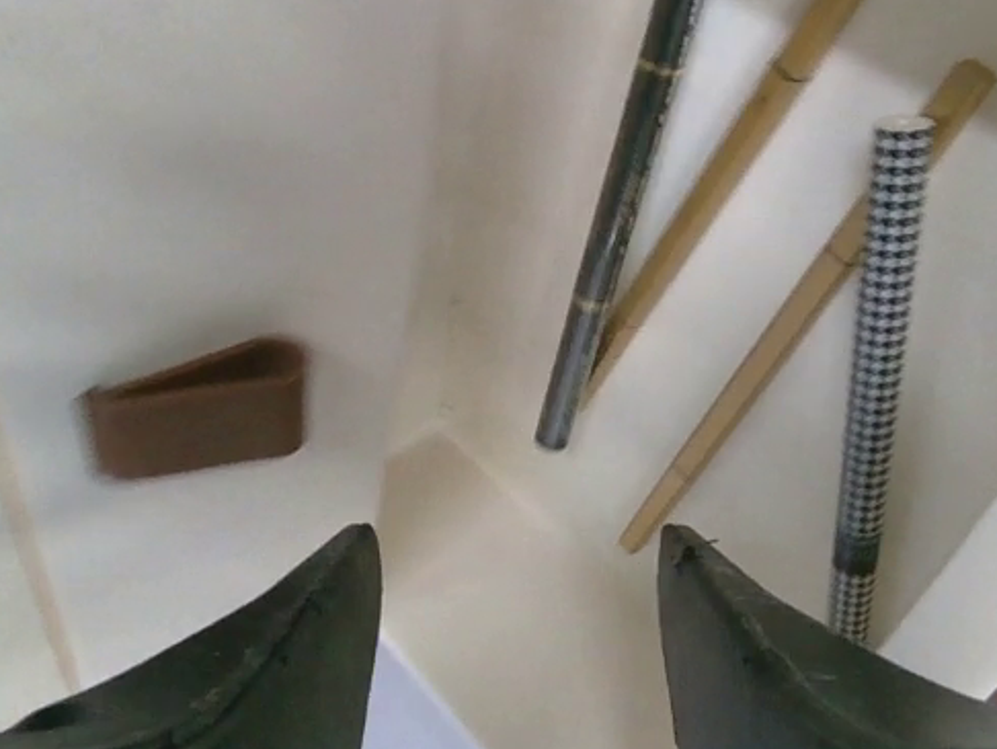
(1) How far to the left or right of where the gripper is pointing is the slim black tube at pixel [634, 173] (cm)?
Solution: Right: 2.6 cm.
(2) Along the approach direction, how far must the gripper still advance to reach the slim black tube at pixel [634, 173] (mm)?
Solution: 90 mm.
